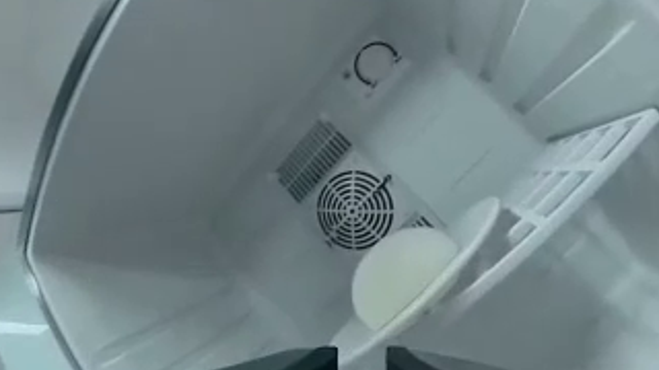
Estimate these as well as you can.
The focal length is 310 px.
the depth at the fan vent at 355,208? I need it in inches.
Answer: 12.3
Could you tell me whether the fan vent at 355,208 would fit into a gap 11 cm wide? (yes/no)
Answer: yes
